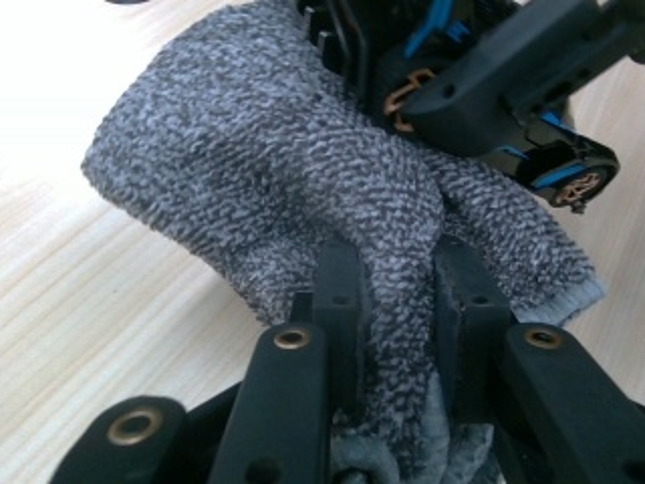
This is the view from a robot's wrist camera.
I need the actual distance from the grey knit sock at pixel (x=327, y=192) to the spot at pixel (x=412, y=293), not the on-screen one.
(A) 2.7 cm
(B) 1.7 cm
-> A
The spot at pixel (x=23, y=142) is how far from the camera?
(A) 36.7 cm
(B) 10.5 cm
(C) 15.9 cm
(D) 24.2 cm
-> D
Need depth of the grey knit sock at pixel (x=327, y=192) from the camera.
(A) 16.6 cm
(B) 9.2 cm
-> B
